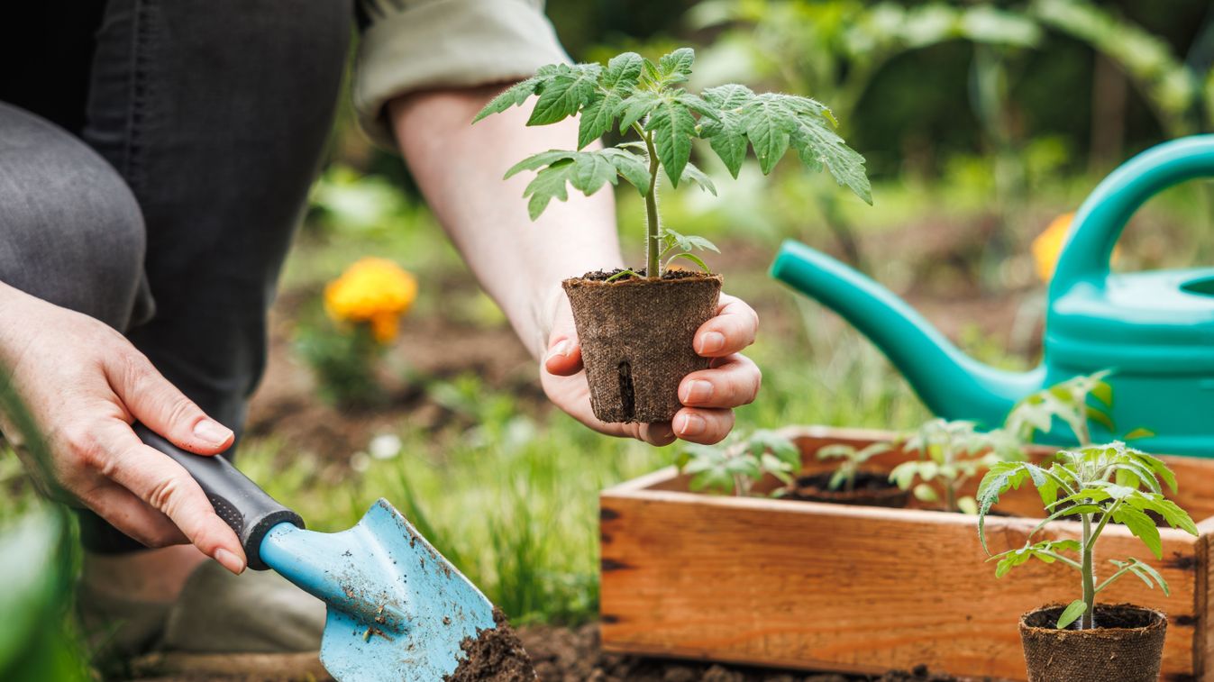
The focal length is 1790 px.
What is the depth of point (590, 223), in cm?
88.6
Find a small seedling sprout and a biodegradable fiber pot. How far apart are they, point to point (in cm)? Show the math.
Small seedling sprout: pixel (665, 135), depth ≈ 67.9 cm
Biodegradable fiber pot: pixel (640, 340), depth ≈ 73.6 cm
Gap across the image ≈ 7.8 cm
Depth gap = 73.6 − 67.9 = 5.7 cm
Distance = √(gap across the image² + depth gap²) = √(7.8² + 5.7²) = 9.7 cm
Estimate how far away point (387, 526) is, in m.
0.79
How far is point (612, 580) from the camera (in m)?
0.89
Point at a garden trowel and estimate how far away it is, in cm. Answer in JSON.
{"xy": [353, 577], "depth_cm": 76.8}
